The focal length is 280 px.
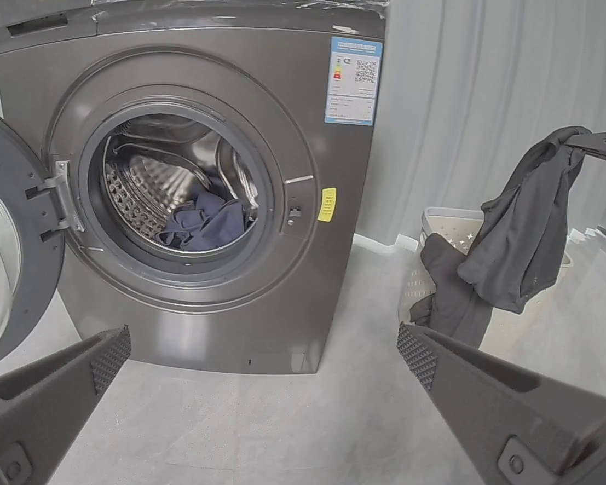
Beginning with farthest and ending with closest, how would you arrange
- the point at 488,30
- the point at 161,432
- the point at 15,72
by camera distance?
the point at 488,30 → the point at 161,432 → the point at 15,72

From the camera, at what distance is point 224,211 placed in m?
0.595

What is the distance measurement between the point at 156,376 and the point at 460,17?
1444 mm

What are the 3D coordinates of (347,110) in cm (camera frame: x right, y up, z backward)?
(6.2, 17.0, -34.9)

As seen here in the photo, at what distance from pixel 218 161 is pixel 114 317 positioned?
43.7 cm

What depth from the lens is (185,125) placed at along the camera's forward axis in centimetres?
59.2

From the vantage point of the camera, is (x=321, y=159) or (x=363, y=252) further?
(x=363, y=252)

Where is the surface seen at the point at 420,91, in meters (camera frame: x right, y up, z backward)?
(0.420, 0.499, -0.867)

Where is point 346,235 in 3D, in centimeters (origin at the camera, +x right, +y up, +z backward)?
(7.0, 1.0, -46.4)

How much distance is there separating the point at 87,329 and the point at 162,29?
2.178 feet

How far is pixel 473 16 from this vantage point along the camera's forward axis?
72.5cm

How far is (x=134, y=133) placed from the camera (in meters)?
0.592

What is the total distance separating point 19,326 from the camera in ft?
1.127

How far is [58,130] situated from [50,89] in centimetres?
6.6

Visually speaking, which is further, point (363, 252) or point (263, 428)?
point (363, 252)

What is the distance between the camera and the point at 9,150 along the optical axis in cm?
24.9

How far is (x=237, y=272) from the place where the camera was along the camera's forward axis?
0.487 meters

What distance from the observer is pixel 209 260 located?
1.717 feet

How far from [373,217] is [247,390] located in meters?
0.823

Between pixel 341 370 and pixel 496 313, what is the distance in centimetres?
39.5

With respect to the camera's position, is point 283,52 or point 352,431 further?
point 352,431

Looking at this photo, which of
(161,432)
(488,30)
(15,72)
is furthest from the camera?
(488,30)

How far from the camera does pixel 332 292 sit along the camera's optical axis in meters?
0.534
